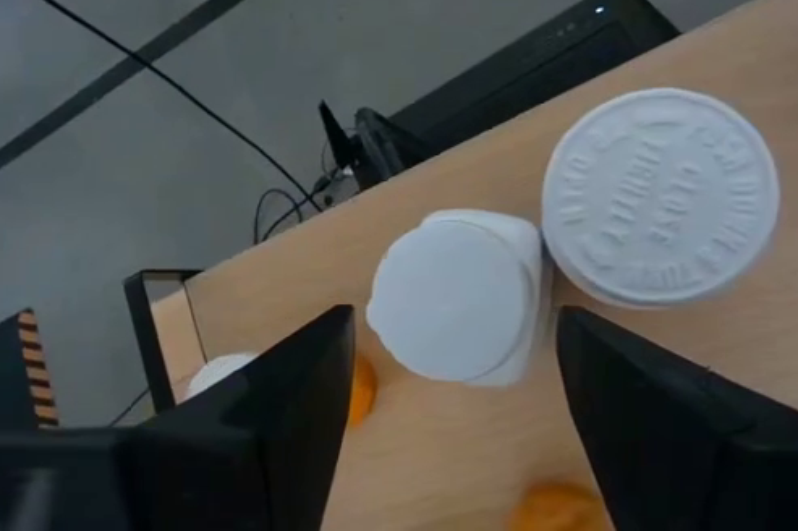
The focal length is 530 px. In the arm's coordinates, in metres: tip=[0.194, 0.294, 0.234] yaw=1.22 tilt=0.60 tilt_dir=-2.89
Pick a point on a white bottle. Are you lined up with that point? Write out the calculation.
White bottle: pixel (458, 306)
Where the gripper would land if lowered straight down: (483, 333)
Gap right in the picture ≈ -0.006 m
Gap up in the picture ≈ 0.006 m
Picture right, in the arm's axes = (cos(yaw), sin(yaw)) = (cos(1.22), sin(1.22)) = (0.344, 0.939)
Picture up, in the arm's axes = (-sin(yaw), cos(yaw)) = (-0.939, 0.344)
Move = gap right × picture right + gap up × picture up = -0.006 × (0.344, 0.939) + 0.006 × (-0.939, 0.344) = (-0.008, -0.004) m
Target = tip + move = (0.194, 0.294) + (-0.008, -0.004) = (0.186, 0.290) m
Distance to move = √((-0.008)² + (-0.004)²) = 0.009 m
Lined up (within 0.02 m)? 0.009 < 0.02, so yes
